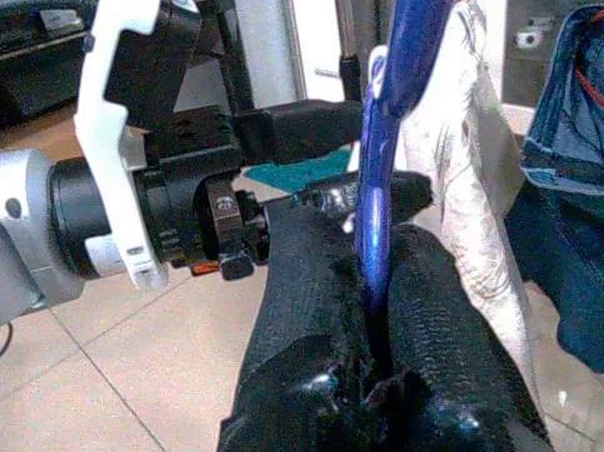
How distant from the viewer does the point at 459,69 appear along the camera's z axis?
1.567 ft

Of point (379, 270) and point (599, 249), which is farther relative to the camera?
point (599, 249)

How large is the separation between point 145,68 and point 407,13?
0.356 ft

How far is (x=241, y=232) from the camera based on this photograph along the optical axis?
18.3 centimetres

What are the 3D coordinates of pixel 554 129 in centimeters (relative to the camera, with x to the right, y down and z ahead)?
(27.6, -10.5, 54.4)

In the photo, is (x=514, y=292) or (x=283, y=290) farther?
(x=514, y=292)

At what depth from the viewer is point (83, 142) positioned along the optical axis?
164mm

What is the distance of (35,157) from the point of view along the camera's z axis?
7.18 inches

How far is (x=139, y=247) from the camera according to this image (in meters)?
0.181

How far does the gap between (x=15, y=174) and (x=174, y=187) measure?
51 millimetres

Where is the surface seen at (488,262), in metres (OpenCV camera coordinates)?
(0.186, 0.037, 0.507)

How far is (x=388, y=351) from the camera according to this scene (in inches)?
2.83

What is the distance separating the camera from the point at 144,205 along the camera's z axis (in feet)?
0.599

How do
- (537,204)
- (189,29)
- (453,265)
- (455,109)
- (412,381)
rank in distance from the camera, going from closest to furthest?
(412,381) < (453,265) < (189,29) < (455,109) < (537,204)

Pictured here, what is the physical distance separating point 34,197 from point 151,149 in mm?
42

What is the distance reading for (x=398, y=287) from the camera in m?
0.073

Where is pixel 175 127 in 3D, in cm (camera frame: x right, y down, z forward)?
(-4.9, -3.8, 19.9)

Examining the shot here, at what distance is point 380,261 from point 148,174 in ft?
0.423

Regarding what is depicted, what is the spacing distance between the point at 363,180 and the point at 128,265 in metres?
0.128

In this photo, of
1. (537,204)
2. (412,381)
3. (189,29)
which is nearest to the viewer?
(412,381)

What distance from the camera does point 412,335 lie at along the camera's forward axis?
65mm
